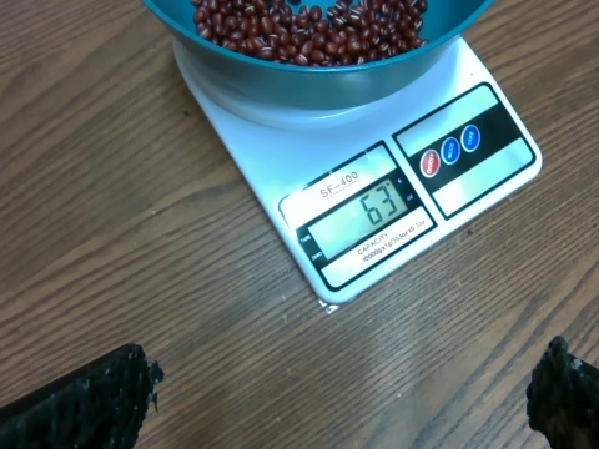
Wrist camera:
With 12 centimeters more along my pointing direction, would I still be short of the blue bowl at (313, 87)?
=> No
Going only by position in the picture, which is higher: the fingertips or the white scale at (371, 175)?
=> The white scale at (371, 175)
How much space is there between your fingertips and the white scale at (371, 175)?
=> 13.9 centimeters
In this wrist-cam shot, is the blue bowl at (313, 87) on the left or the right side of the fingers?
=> Left
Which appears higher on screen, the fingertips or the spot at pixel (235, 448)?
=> The fingertips
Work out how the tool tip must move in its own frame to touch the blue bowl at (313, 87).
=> Left by 1.3 centimeters; up by 5.1 centimeters; forward by 9.2 centimeters
